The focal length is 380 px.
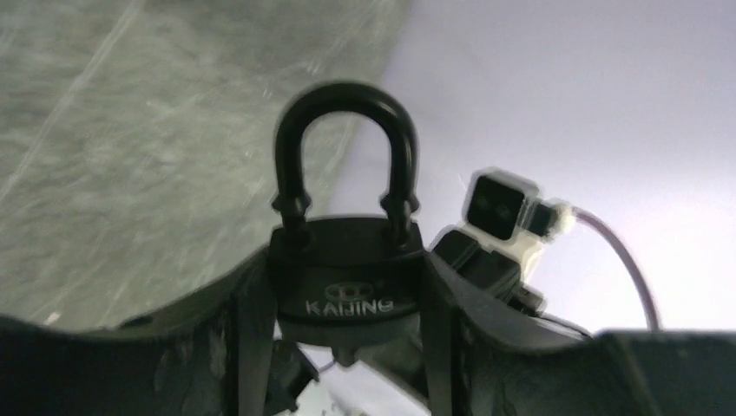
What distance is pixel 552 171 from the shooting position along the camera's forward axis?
587 millimetres

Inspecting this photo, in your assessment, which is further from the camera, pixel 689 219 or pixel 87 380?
pixel 689 219

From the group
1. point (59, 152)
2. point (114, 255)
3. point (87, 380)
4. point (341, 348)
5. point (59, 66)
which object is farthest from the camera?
point (114, 255)

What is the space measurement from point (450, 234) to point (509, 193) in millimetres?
50

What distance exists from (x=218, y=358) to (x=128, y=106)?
248mm

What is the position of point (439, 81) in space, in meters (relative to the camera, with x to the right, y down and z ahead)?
(0.122, -0.216, 0.628)

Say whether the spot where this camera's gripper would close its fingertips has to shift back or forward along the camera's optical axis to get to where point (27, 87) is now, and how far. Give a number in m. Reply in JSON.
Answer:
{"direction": "forward", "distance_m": 0.056}

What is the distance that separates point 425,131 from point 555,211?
41.9cm

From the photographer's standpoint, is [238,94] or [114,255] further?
[238,94]

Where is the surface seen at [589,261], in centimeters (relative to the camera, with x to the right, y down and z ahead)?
(35.1, 8.0, 58.5)

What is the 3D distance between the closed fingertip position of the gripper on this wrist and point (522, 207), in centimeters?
15.2

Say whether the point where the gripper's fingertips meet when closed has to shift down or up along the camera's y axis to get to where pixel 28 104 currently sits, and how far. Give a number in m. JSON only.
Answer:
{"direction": "up", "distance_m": 0.077}

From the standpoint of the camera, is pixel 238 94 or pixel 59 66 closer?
pixel 59 66

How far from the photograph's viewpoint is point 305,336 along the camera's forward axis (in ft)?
0.42

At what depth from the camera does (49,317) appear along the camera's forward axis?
0.929 feet

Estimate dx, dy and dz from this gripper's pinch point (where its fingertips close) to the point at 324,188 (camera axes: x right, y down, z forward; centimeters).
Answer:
(-6.6, -5.4, 47.9)

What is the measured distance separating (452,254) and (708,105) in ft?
1.72

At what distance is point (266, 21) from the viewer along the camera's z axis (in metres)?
0.34

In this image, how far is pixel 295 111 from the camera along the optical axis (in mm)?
99

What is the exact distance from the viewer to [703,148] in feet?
1.70

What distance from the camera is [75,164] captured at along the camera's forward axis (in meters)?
0.25

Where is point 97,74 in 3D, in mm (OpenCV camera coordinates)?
(-170, -86, 233)

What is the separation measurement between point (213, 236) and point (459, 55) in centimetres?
47.1

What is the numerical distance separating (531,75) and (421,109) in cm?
17.9

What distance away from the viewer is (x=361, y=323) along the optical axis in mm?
124

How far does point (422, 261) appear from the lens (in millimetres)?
125

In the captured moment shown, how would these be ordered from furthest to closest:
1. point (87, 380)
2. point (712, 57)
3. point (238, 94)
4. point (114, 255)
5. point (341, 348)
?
1. point (712, 57)
2. point (238, 94)
3. point (114, 255)
4. point (341, 348)
5. point (87, 380)
